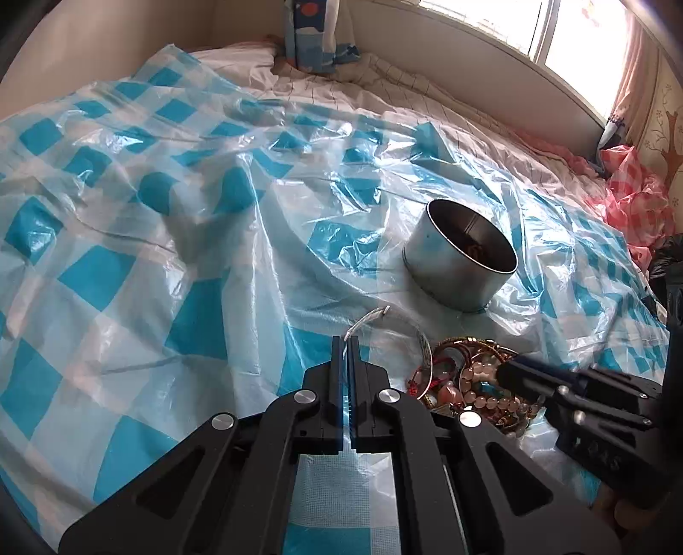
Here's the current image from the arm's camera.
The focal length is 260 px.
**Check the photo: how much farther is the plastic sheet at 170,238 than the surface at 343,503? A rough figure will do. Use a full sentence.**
In this image, the plastic sheet at 170,238 is behind the surface at 343,503 by roughly 0.10 m.

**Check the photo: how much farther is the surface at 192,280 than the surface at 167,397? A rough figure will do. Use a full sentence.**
In this image, the surface at 192,280 is behind the surface at 167,397 by roughly 0.06 m.

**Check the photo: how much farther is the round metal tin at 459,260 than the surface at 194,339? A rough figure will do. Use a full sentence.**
In this image, the round metal tin at 459,260 is behind the surface at 194,339 by roughly 0.04 m.

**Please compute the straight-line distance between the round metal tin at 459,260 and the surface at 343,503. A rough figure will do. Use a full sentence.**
The round metal tin at 459,260 and the surface at 343,503 are 0.17 m apart.

